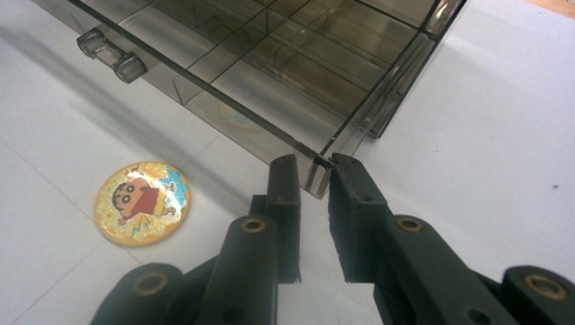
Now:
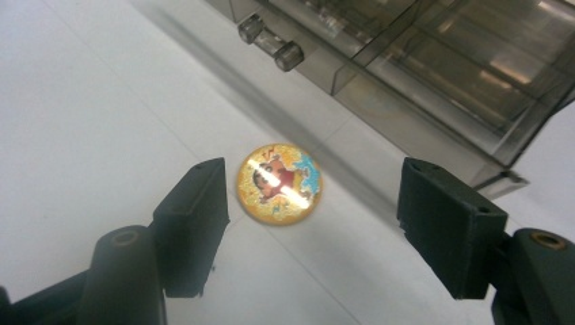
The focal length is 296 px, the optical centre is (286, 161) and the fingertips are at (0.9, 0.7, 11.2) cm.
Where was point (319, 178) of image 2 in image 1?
[186, 192]
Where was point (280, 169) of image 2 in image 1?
[142, 187]
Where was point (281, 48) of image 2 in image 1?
[119, 60]
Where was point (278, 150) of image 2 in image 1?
[143, 168]
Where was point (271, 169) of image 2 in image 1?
[133, 188]
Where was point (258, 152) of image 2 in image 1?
[120, 172]
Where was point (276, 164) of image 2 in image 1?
[139, 182]
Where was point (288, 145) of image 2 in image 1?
[154, 162]
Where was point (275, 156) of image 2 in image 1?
[139, 174]
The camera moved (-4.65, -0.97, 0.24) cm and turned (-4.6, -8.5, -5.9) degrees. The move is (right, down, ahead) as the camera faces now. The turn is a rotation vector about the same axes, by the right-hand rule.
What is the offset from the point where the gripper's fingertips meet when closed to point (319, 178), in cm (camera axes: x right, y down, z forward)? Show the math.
Match in image 1: (186, 192)
Lens distortion: small
Corrected for the turn = (186, 192) rotated by (4.6, 8.5, 5.9) degrees = (232, 160)
Disparity in x = 232 - 319 = -87 px
Pixels from centre = 232 - 286 = -54 px
Depth = (focal length · move right - pixels from centre · move ahead) / disparity = (296 · (-4.65) - (-54) · 0.24) / (-87) = (-1376.4 - (-12.96)) / (-87) = -1363.44 / (-87) = 15.7 cm
Right of the camera = (x - centre x) · depth / focal length = (319 - 286) · 15.7 / 296 = 1.8 cm
Down from the camera = (y - centre y) · depth / focal length = (178 - 161) · 15.7 / 296 = 0.9 cm
Offset = (right, down, depth) - fingertips = (1.8, 0.9, 15.7) - (0.9, 0.7, 11.2) = (0.9, 0.2, 4.5) cm
Between the fingers? no
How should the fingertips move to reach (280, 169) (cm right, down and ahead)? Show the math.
Match in image 1: (142, 187)
Lens distortion: small
Corrected for the turn = (142, 187) rotated by (4.6, 8.5, 5.9) degrees = (193, 150)
Disparity in x = 193 - 280 = -87 px
Pixels from centre = 193 - 286 = -93 px
Depth = (focal length · move right - pixels from centre · move ahead) / disparity = (296 · (-4.65) - (-93) · 0.24) / (-87) = (-1376.4 - (-22.32)) / (-87) = -1354.08 / (-87) = 15.6 cm
Right of the camera = (x - centre x) · depth / focal length = (280 - 286) · 15.6 / 296 = -0.3 cm
Down from the camera = (y - centre y) · depth / focal length = (169 - 161) · 15.6 / 296 = 0.4 cm
Offset = (right, down, depth) - fingertips = (-0.3, 0.4, 15.6) - (0.9, 0.7, 11.2) = (-1.2, -0.3, 4.4) cm
Between the fingers? no
